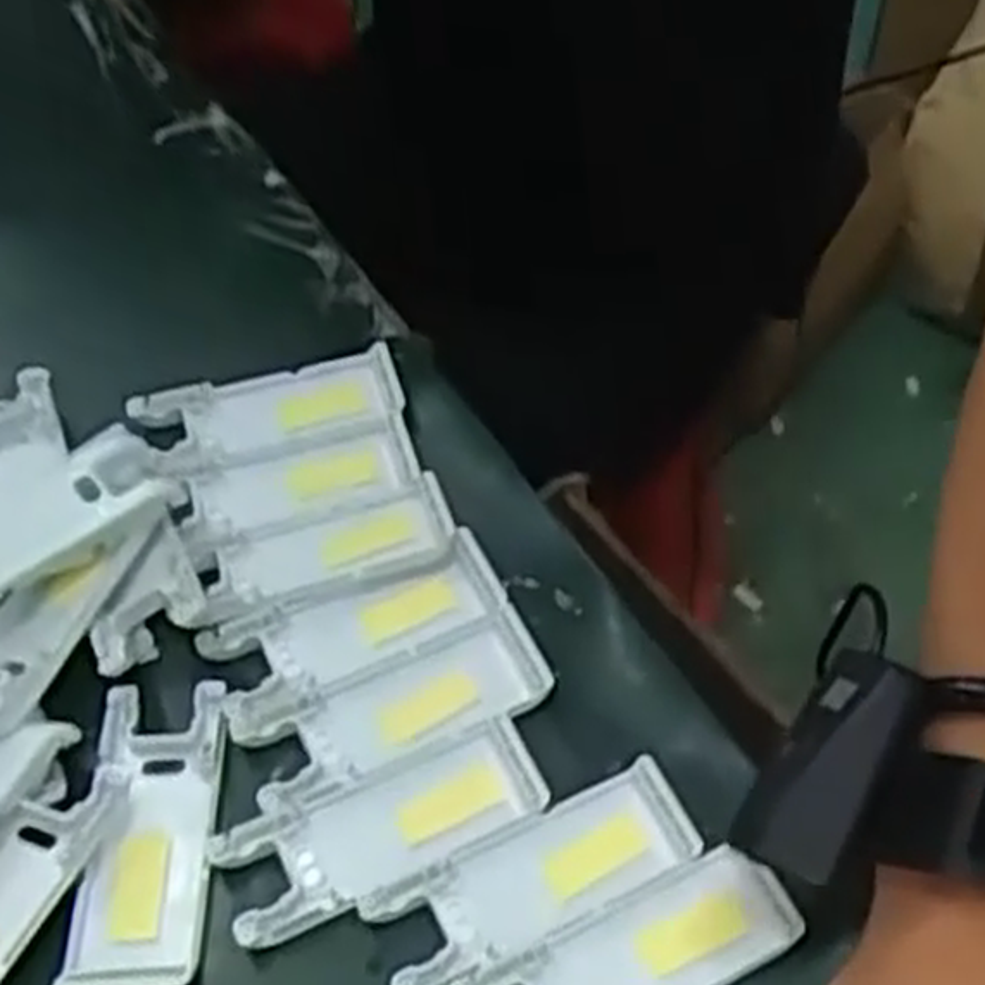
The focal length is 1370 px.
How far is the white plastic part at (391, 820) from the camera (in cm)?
45.1
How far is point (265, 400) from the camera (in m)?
0.550
